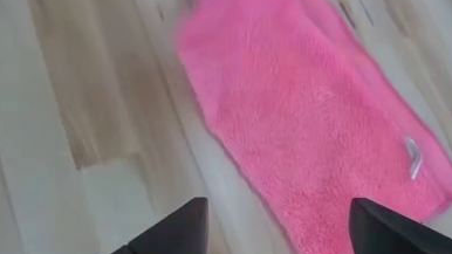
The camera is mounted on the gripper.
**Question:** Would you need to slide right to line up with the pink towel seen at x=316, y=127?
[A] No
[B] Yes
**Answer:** [B]

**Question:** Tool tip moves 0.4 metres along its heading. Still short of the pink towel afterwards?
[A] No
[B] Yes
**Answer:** [A]

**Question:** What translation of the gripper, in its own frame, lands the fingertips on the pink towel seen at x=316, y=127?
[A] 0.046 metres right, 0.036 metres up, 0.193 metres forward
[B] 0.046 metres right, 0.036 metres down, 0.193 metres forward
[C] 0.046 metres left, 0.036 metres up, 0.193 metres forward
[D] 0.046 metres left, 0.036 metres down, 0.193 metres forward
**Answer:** [B]

